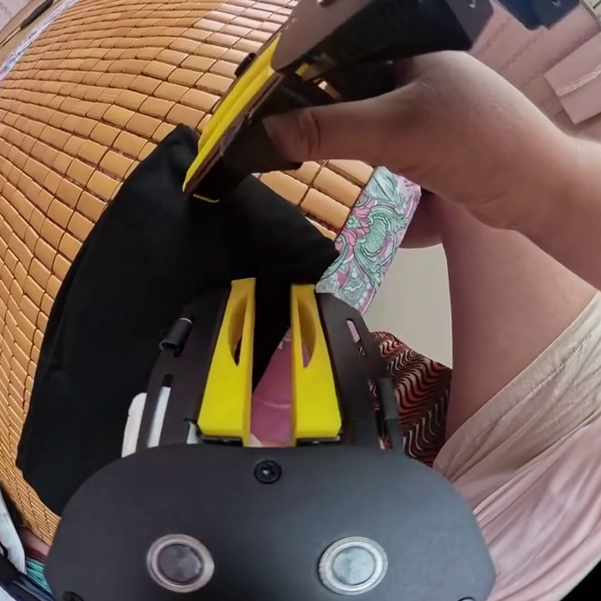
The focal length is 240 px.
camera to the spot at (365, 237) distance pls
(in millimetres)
220 millimetres.

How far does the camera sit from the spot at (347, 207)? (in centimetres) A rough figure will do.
21 centimetres.

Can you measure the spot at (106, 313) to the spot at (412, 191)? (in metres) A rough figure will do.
0.34 metres.

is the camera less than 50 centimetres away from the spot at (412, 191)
Yes.

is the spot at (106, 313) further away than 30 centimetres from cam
No.

